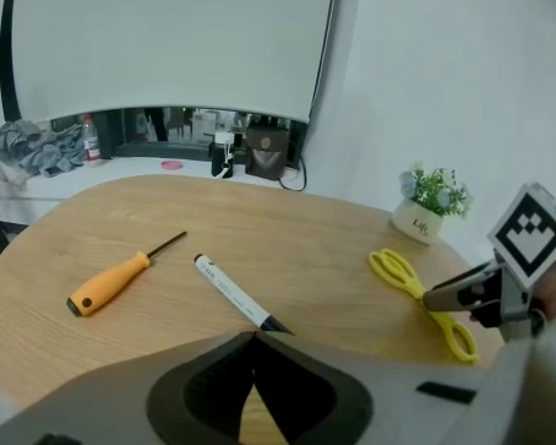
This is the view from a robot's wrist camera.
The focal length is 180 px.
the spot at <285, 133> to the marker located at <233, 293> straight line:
64.3 centimetres.
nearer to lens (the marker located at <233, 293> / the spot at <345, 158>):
The marker located at <233, 293>.
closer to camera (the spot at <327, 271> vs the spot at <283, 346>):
The spot at <283, 346>.
